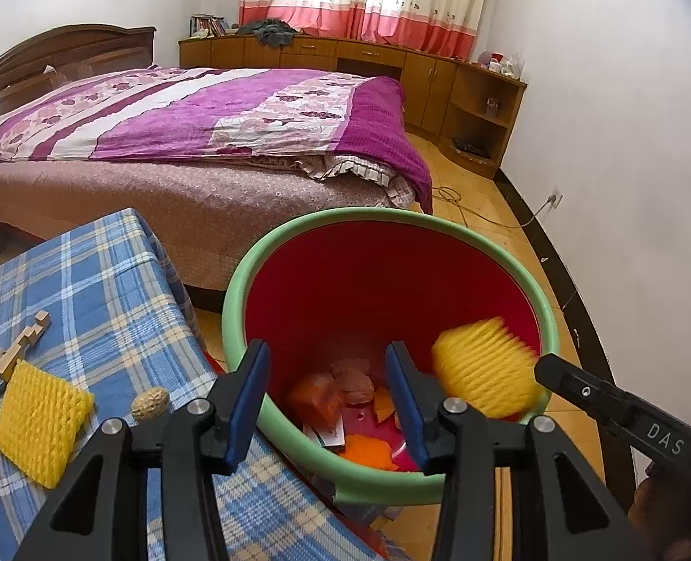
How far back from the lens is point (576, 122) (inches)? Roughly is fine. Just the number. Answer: 41
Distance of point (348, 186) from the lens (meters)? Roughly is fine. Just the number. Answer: 0.57
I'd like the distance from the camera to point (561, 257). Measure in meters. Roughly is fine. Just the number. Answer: 1.18
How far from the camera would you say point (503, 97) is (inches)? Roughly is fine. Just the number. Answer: 70
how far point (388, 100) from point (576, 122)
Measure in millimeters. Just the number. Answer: 976
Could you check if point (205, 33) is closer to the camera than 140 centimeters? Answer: no
